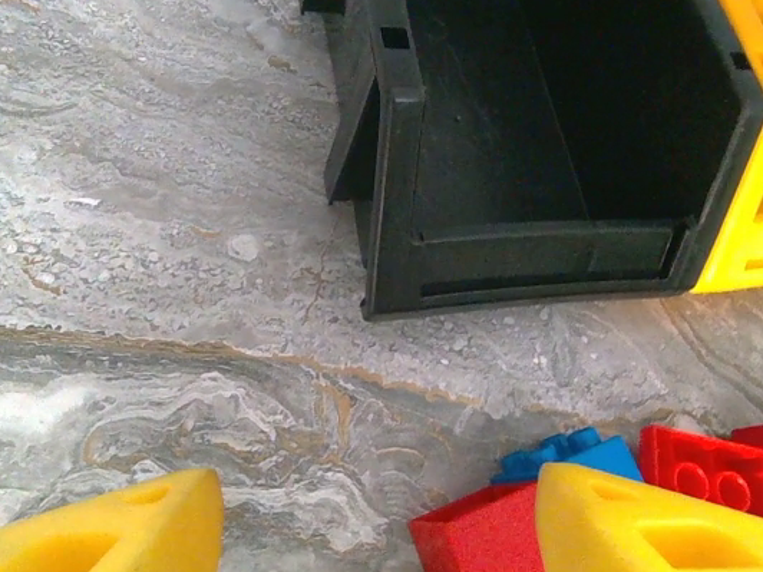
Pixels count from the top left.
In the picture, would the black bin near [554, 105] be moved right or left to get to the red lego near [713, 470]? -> right
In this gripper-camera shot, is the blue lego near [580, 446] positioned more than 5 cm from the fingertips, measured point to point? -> yep
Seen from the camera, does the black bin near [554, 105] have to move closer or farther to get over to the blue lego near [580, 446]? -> closer
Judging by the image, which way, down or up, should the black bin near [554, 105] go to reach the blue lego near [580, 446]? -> down
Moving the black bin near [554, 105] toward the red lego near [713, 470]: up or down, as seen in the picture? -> down
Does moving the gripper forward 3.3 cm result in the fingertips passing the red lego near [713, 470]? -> nope
